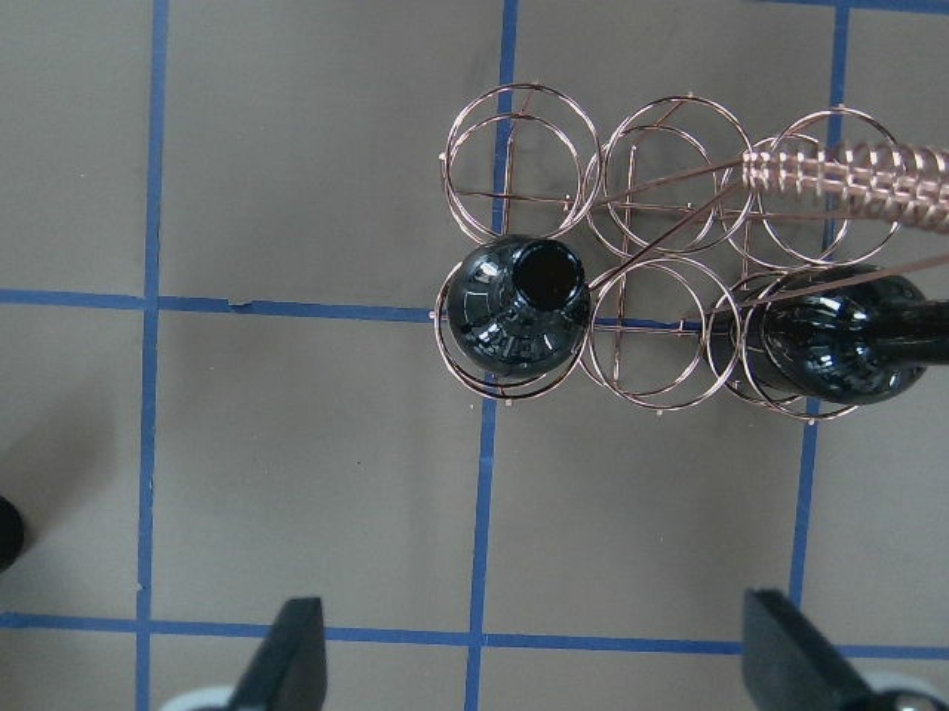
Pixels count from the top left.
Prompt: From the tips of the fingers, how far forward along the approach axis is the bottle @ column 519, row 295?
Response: 8.7 cm

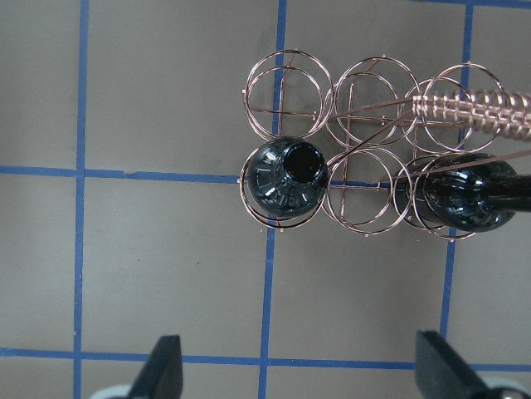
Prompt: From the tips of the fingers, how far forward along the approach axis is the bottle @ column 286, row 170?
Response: 8.4 cm

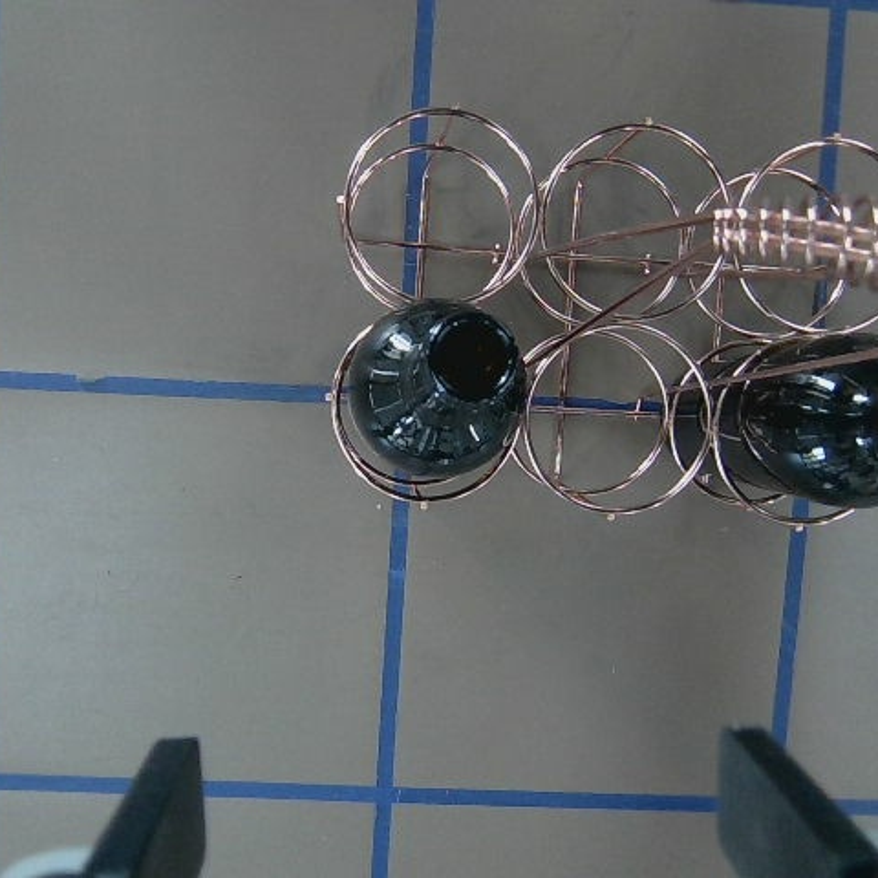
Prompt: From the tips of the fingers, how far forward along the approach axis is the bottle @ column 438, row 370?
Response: 8.3 cm

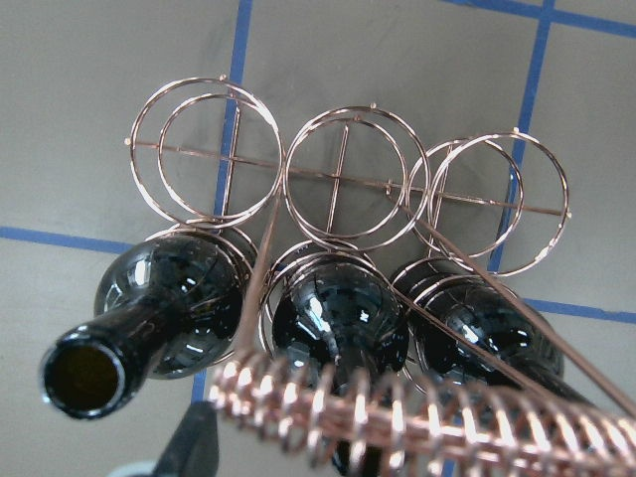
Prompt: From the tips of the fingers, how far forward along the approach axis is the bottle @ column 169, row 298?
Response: 3.4 cm

